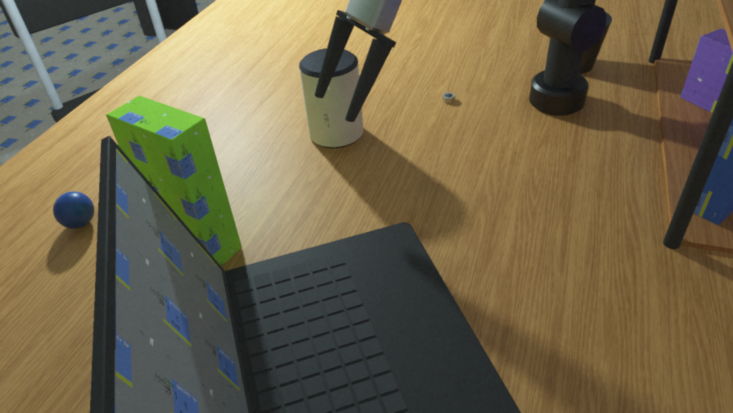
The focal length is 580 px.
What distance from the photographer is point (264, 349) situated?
510 mm

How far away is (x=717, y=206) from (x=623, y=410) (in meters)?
0.26

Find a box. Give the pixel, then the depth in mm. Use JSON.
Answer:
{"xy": [179, 168], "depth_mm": 517}

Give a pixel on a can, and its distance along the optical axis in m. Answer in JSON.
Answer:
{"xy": [335, 101], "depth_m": 0.709}

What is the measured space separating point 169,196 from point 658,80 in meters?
0.69

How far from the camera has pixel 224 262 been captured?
0.61m

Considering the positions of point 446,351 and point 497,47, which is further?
point 497,47

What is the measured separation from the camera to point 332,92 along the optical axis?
0.70m

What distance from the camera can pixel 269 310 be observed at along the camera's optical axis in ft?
1.78

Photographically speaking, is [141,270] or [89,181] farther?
[89,181]

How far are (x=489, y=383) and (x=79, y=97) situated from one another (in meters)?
1.74

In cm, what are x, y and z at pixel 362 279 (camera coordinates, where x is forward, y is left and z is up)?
(56.7, 0.4, -7.2)

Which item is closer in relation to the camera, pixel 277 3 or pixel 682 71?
pixel 682 71

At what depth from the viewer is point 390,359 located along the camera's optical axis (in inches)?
19.53

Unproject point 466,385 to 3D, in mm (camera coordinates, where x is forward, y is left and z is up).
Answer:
(473, -82, -147)

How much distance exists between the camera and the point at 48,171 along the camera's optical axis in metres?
0.76

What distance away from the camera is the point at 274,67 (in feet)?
3.10

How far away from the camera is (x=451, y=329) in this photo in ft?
1.69

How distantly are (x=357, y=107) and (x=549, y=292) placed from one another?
10.60 inches

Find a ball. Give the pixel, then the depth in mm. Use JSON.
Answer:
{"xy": [74, 210], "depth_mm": 642}
